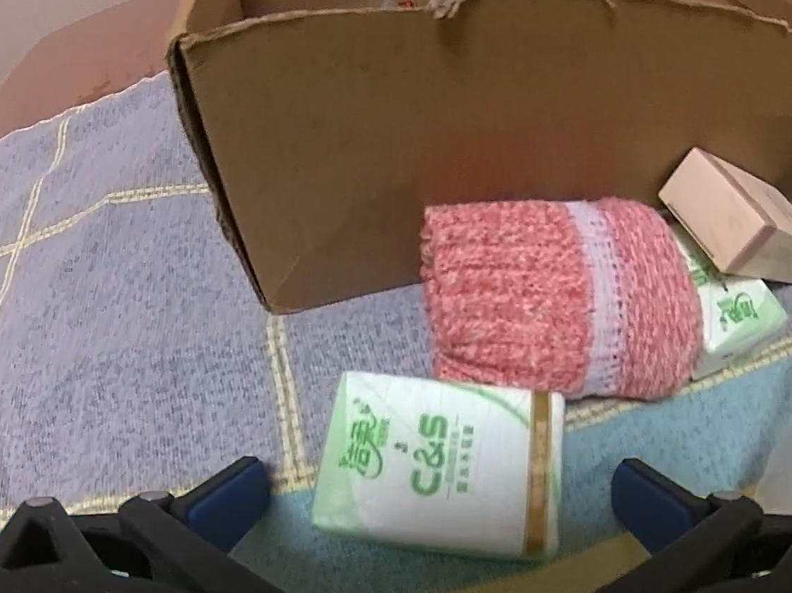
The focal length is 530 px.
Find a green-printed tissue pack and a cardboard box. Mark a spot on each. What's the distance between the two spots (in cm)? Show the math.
Green-printed tissue pack: pixel (429, 463), depth ≈ 13.3 cm
Cardboard box: pixel (334, 112), depth ≈ 12.2 cm
Offset in the image plane ≈ 9.2 cm
Depth offset = 13.3 - 12.2 = 1.1 cm
Straight-line distance = √(offset in the image plane² + depth offset²) = √(9.2² + 1.1²) = 9.3 cm
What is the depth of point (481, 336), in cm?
14.7
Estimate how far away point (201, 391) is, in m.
0.165
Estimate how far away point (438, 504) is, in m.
0.127
